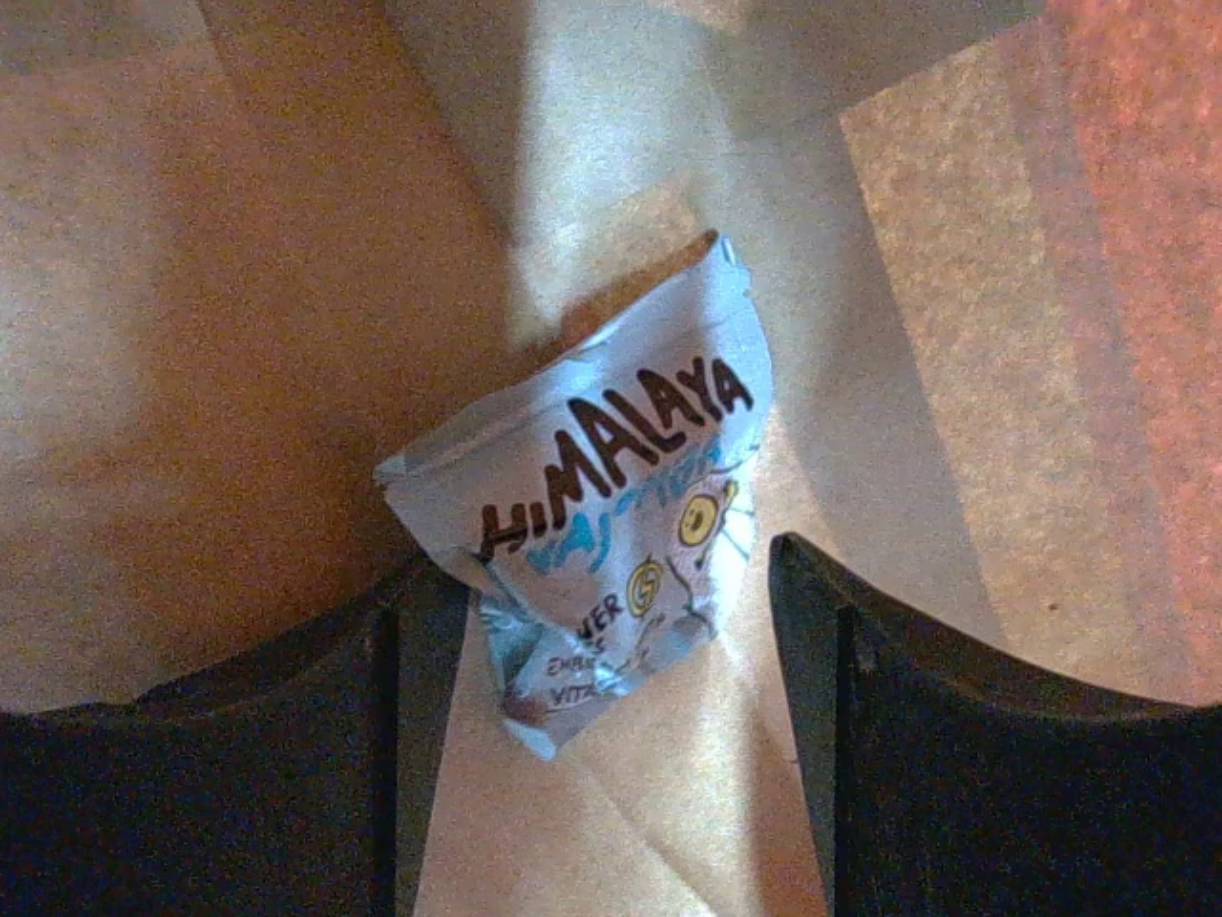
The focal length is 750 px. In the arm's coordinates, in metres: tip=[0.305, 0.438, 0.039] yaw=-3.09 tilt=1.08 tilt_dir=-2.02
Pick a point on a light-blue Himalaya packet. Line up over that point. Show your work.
Light-blue Himalaya packet: at (611, 507)
Spot straight below the gripper: (617, 548)
Gap right in the picture ≈ -0.008 m
Gap up in the picture ≈ 0.009 m
Picture right, in the arm's axes = (cos(yaw), sin(yaw)) = (cos(-3.09), sin(-3.09)) = (-0.999, -0.052)
Picture up, in the arm's axes = (-sin(yaw), cos(yaw)) = (0.052, -0.999)
Move = gap right × picture right + gap up × picture up = -0.008 × (-0.999, -0.052) + 0.009 × (0.052, -0.999) = (0.008, -0.009) m
New position = tip + move = (0.305, 0.438) + (0.008, -0.009) = (0.313, 0.429) m
Length of the move = √(0.008² + (-0.009)²) = 0.012 m
Lined up to begin with (within 0.02 m)? 0.012 < 0.02, so yes
